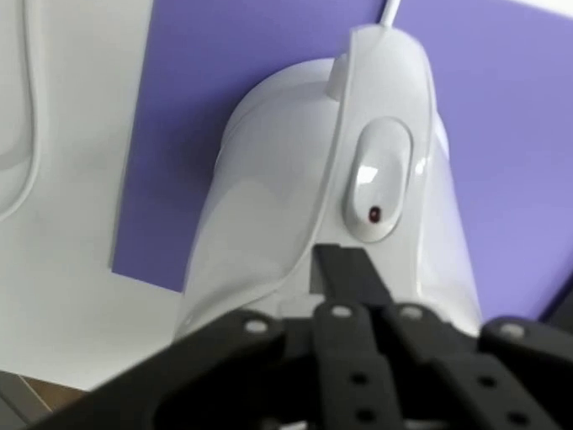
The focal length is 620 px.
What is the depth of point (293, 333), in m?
0.13
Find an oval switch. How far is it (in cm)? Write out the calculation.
Location: (381, 167)
Edges: (351, 173), (406, 187)
Apparent size = sqrt((406 - 351)^2 + (187 - 173)^2) = 57 px
True size: about 1.8 cm
Depth = focal length * true size / apparent size = 620 * 1.8 / 57 = 19.6 cm
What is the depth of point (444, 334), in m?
0.12
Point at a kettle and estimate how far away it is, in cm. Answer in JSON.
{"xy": [261, 200], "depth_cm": 24.9}
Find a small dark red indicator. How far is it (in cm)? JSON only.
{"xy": [374, 214], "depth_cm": 19.5}
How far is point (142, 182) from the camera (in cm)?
41.2
